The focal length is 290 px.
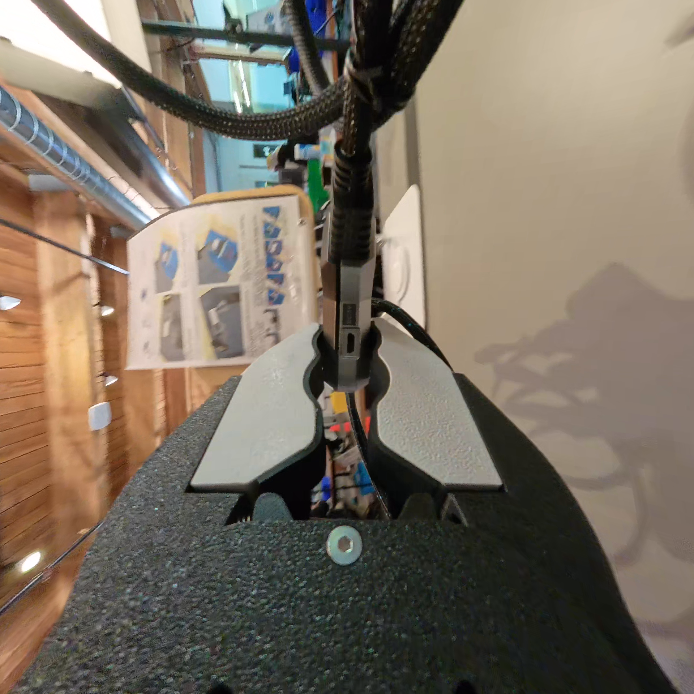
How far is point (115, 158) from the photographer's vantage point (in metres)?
3.170

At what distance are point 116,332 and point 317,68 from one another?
193.19 inches

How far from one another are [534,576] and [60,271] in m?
4.071

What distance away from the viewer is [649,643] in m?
0.160

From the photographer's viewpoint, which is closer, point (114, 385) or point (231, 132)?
point (231, 132)

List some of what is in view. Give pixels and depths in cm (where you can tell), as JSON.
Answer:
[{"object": "illustrated sheet", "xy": [221, 285], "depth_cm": 51.2}, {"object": "thin black cable", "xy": [409, 323]}, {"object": "slim grey metal hub", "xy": [351, 319], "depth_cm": 10.9}]

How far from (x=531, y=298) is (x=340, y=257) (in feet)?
0.643

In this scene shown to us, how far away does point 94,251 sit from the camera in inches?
136.31

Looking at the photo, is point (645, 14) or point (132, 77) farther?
point (645, 14)

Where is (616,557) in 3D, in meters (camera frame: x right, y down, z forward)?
(0.162, 0.126, 0.175)

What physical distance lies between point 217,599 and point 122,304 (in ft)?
16.264

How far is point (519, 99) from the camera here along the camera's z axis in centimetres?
22.9

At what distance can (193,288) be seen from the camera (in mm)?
523

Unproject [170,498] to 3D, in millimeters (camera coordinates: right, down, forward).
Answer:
(-37, 32, 60)

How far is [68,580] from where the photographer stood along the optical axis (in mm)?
2852

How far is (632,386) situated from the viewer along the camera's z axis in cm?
16.3

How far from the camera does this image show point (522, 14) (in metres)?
0.222
